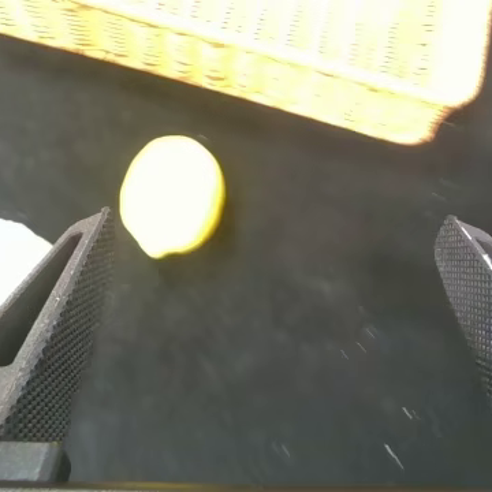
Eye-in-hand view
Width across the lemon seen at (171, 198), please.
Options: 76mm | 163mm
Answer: 76mm
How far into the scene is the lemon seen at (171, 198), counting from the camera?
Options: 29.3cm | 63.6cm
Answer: 29.3cm
